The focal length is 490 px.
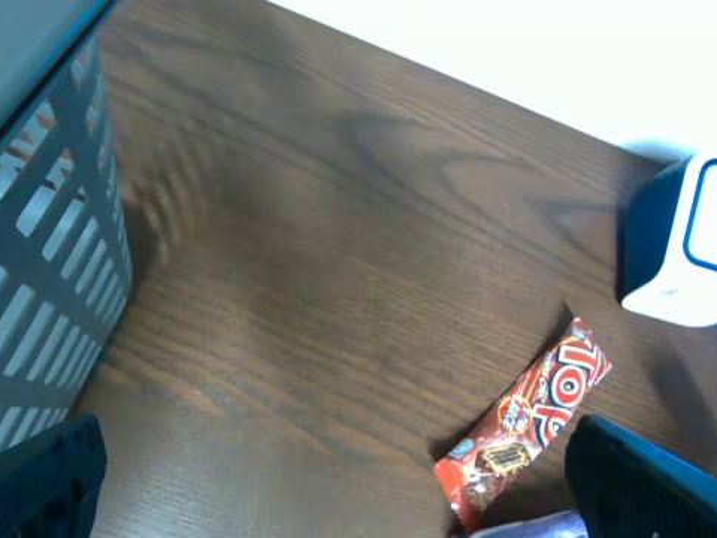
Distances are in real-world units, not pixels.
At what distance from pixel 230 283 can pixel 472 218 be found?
209 mm

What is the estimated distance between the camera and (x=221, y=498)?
30.3 cm

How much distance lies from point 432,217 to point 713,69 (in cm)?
24.4

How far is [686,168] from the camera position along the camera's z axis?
387 millimetres

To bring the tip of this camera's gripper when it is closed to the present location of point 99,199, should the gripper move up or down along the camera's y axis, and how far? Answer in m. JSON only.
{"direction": "up", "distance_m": 0.064}

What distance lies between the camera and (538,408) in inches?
14.01

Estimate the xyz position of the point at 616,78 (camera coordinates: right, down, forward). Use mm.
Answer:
(218, -162, 420)

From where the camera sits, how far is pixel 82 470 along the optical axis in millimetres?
86

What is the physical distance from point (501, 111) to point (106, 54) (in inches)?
13.65

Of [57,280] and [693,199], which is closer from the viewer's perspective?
[57,280]

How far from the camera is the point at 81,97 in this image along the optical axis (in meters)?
0.15

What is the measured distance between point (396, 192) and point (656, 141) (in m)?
0.27

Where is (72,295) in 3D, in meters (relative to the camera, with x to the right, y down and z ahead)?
(-0.131, 0.012, 0.214)

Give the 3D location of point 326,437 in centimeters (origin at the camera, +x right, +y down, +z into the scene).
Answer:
(-2.3, 11.6, 33.2)

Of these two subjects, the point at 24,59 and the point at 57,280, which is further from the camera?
the point at 57,280

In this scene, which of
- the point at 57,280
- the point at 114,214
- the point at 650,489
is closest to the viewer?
the point at 650,489

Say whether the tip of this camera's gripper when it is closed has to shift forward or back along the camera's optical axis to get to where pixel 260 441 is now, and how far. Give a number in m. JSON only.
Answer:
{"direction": "forward", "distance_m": 0.225}

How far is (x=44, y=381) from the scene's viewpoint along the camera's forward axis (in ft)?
0.73

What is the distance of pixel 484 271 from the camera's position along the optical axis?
0.41 m

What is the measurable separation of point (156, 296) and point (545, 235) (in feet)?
1.07

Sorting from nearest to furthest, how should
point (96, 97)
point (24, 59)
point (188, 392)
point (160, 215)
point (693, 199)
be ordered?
point (24, 59)
point (96, 97)
point (188, 392)
point (160, 215)
point (693, 199)

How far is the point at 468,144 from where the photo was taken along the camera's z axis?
441mm

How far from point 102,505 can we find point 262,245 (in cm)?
19.7

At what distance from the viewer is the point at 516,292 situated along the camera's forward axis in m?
0.41

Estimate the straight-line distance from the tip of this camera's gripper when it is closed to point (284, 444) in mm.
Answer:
248

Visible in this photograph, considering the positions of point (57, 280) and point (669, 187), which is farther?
point (669, 187)

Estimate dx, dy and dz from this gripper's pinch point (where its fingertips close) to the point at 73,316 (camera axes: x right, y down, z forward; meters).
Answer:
(-0.133, -0.011, 0.133)
